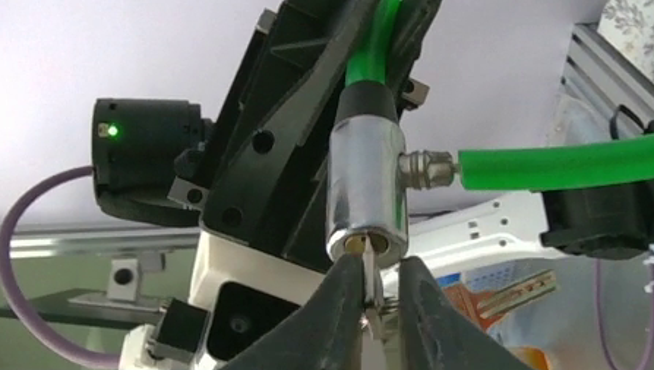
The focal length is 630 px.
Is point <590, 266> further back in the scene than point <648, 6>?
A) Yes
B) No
A
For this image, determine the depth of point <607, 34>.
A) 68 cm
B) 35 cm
A
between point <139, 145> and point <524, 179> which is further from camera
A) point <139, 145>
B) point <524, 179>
A
